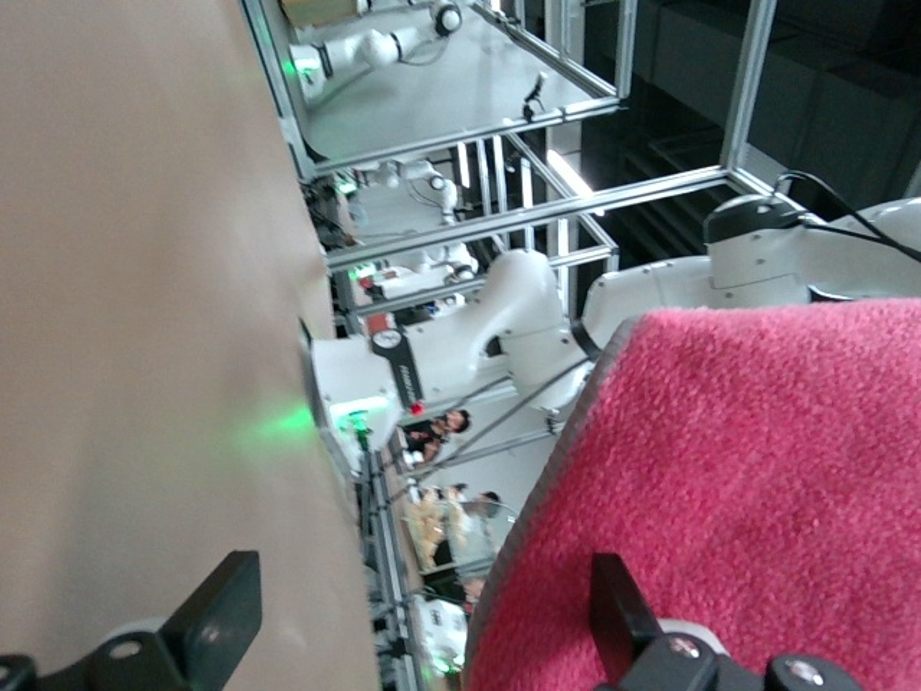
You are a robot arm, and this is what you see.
How far should you strafe to line up with the pink cloth at (743, 459) (centimeters)? Answer: 8.4 cm to the right
